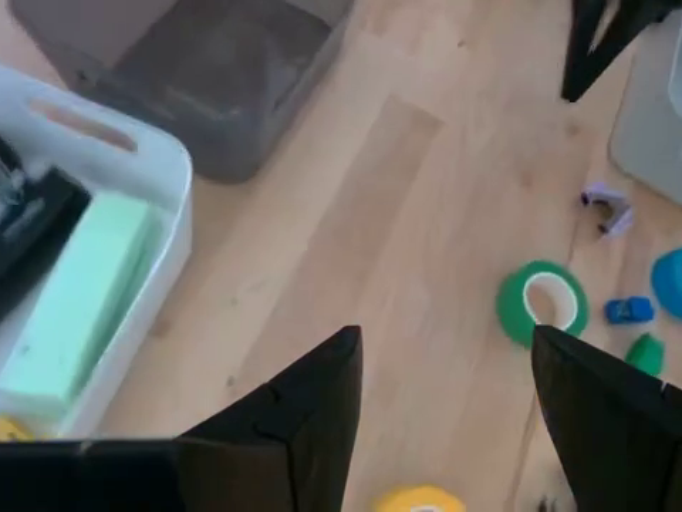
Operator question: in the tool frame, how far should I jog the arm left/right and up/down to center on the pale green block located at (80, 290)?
left by 6.6 in, down by 1.3 in
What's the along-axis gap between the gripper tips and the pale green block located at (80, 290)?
4.2 in
